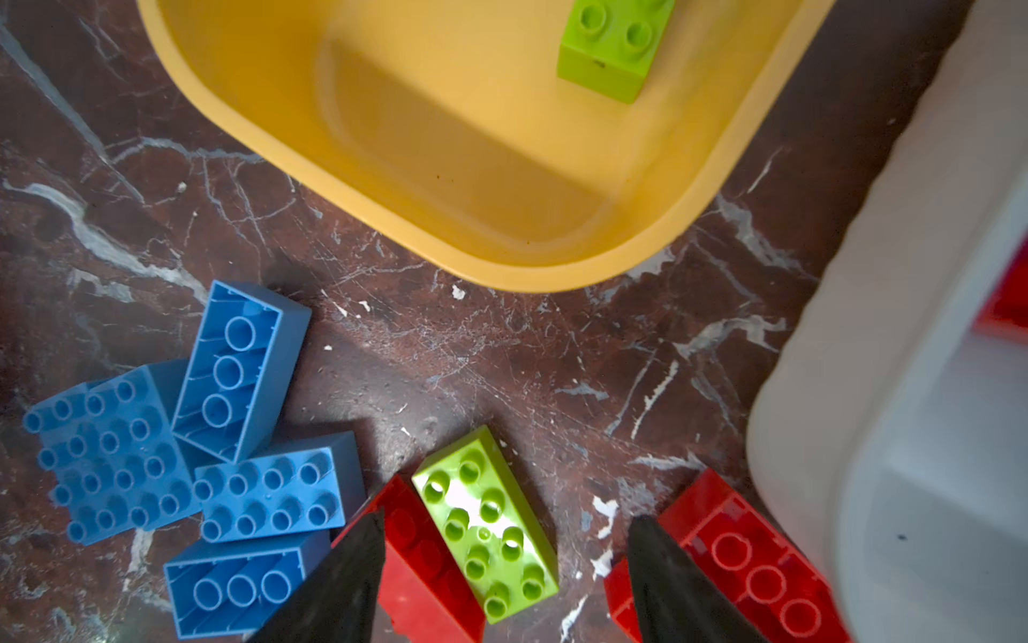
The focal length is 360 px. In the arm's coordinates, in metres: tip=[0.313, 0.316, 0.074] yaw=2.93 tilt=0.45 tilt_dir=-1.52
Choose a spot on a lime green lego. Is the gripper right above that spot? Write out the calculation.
Lime green lego: at (473, 496)
Where the gripper would land: (515, 442)
Error right in the image ≈ -0.015 m
Error up in the image ≈ -0.015 m
Image right, in the arm's axes = (cos(yaw), sin(yaw)) = (cos(2.93), sin(2.93)) = (-0.978, 0.210)
Image up, in the arm's axes = (-sin(yaw), cos(yaw)) = (-0.210, -0.978)
Move = error right × image right + error up × image up = -0.015 × (-0.978, 0.210) + (-0.015) × (-0.210, -0.978) = (0.018, 0.012) m
New position = tip + move = (0.313, 0.316) + (0.018, 0.012) = (0.331, 0.328) m
Distance to move = √(0.018² + 0.012²) = 0.022 m
Lined up (within 0.02 m)? 0.022 ≥ 0.02, so no
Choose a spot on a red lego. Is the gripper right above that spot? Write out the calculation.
Red lego: at (758, 570)
Where the gripper would land: (515, 442)
Error right in the image ≈ 0.089 m
Error up in the image ≈ -0.034 m
Image right, in the arm's axes = (cos(yaw), sin(yaw)) = (cos(2.93), sin(2.93)) = (-0.978, 0.210)
Image up, in the arm's axes = (-sin(yaw), cos(yaw)) = (-0.210, -0.978)
Move = error right × image right + error up × image up = 0.089 × (-0.978, 0.210) + (-0.034) × (-0.210, -0.978) = (-0.080, 0.052) m
New position = tip + move = (0.313, 0.316) + (-0.080, 0.052) = (0.233, 0.368) m
Distance to move = √((-0.080)² + 0.052²) = 0.095 m
Lined up (within 0.02 m)? 0.095 ≥ 0.02, so no
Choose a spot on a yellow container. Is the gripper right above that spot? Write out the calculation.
Yellow container: at (408, 103)
Where the gripper would land: (515, 442)
Error right in the image ≈ -0.042 m
Error up in the image ≈ 0.133 m
Image right, in the arm's axes = (cos(yaw), sin(yaw)) = (cos(2.93), sin(2.93)) = (-0.978, 0.210)
Image up, in the arm's axes = (-sin(yaw), cos(yaw)) = (-0.210, -0.978)
Move = error right × image right + error up × image up = -0.042 × (-0.978, 0.210) + 0.133 × (-0.210, -0.978) = (0.013, -0.139) m
New position = tip + move = (0.313, 0.316) + (0.013, -0.139) = (0.326, 0.177) m
Distance to move = √(0.013² + (-0.139)²) = 0.140 m
Lined up (within 0.02 m)? 0.140 ≥ 0.02, so no
